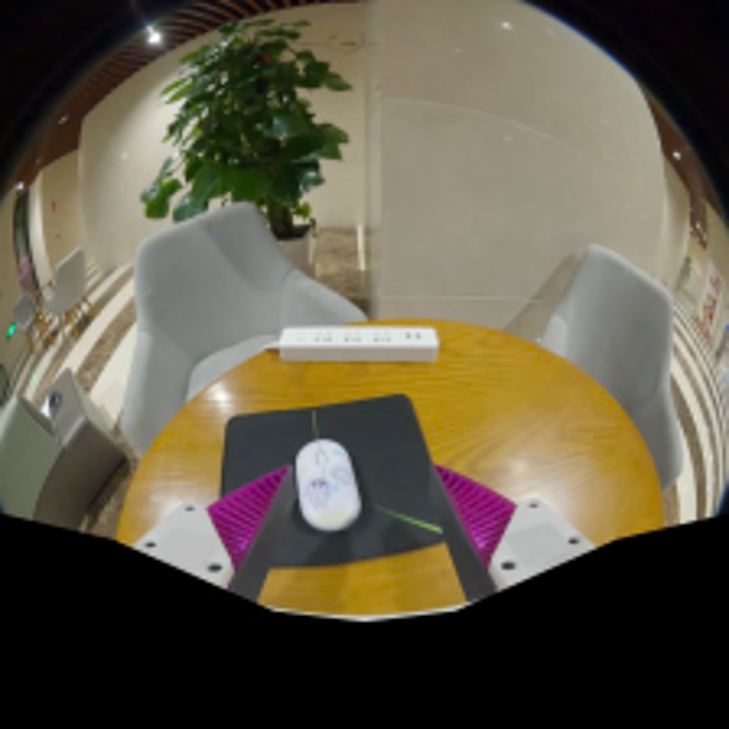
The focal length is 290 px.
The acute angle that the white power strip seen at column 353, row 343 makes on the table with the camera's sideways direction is 1 deg.
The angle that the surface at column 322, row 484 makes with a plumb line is 83 deg.
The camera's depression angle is 45 deg.
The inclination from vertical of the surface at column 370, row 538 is 89 deg.
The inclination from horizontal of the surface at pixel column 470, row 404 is 0 deg.
